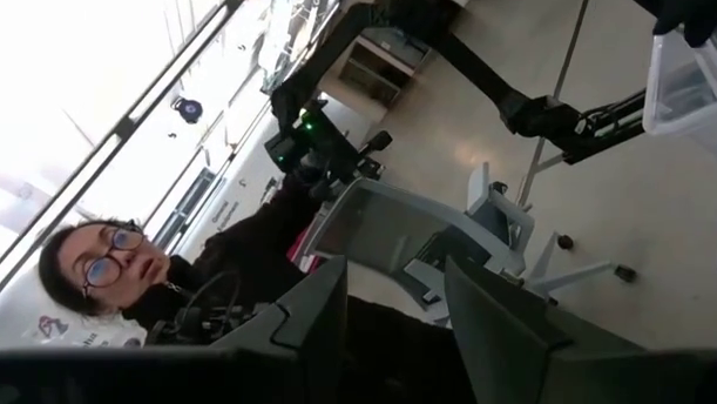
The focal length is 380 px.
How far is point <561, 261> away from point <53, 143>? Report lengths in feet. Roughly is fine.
around 12 ft

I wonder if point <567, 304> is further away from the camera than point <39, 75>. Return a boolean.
false

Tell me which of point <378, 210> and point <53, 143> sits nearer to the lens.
point <378, 210>

